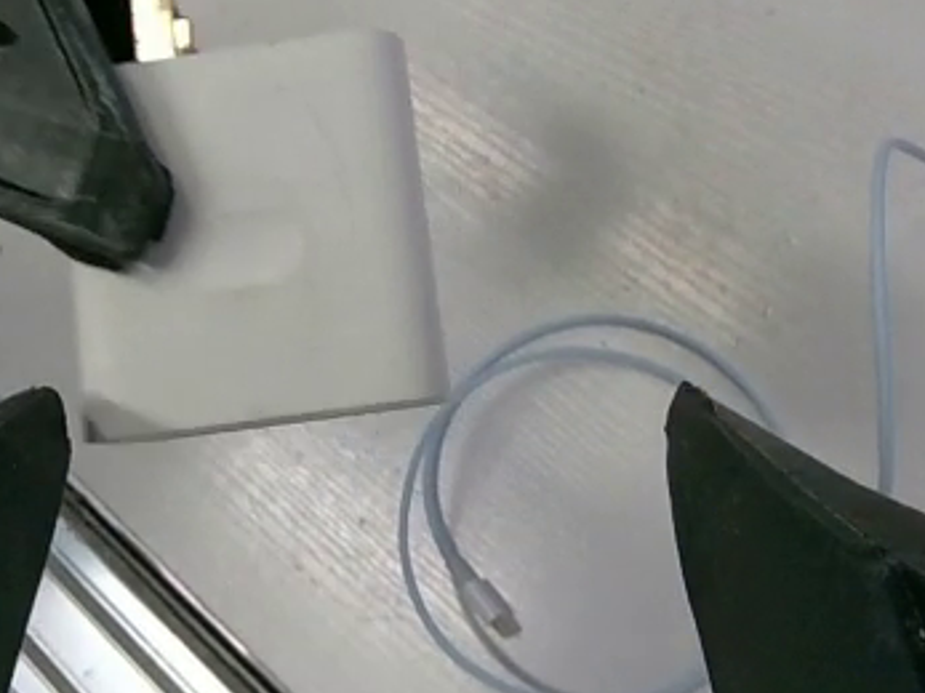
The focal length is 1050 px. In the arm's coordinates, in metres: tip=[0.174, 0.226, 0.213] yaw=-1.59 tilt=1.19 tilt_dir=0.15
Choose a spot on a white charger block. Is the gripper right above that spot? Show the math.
White charger block: at (283, 294)
Spot straight below the gripper: (360, 417)
Error right in the image ~ -0.006 m
Error up in the image ~ 0.016 m
Image right, in the arm's axes = (cos(yaw), sin(yaw)) = (cos(-1.59), sin(-1.59)) = (-0.019, -1.000)
Image up, in the arm's axes = (-sin(yaw), cos(yaw)) = (1.000, -0.019)
Move = error right * image right + error up * image up = -0.006 * (-0.019, -1.000) + 0.016 * (1.000, -0.019) = (0.016, 0.006) m
Goal = tip + move = (0.174, 0.226) + (0.016, 0.006) = (0.190, 0.232) m
Distance to move = sqrt(0.016**2 + 0.006**2) = 0.017 m
Lined up (within 0.02 m)? 0.017 < 0.02, so yes
